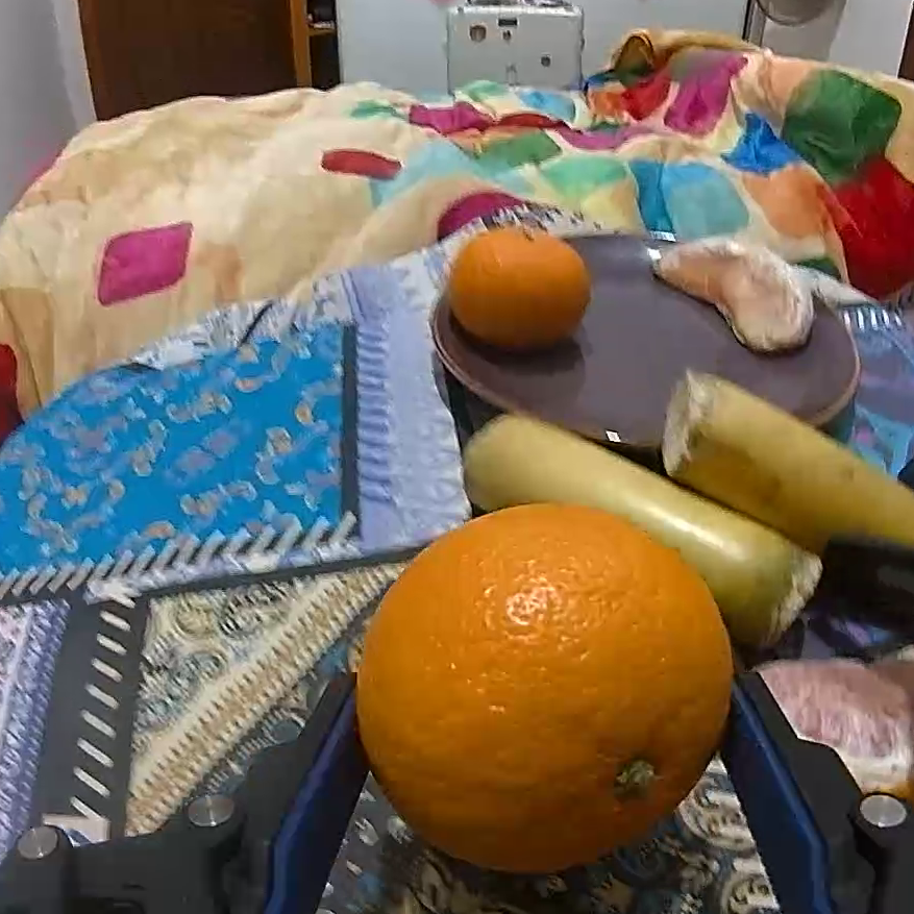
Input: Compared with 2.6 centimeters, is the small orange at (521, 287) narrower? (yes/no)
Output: no
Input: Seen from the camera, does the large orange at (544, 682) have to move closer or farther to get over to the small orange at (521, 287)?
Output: farther
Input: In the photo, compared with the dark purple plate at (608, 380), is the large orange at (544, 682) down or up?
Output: down
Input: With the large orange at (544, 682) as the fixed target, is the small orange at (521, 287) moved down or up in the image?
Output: down
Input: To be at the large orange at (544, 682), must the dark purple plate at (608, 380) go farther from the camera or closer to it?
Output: closer
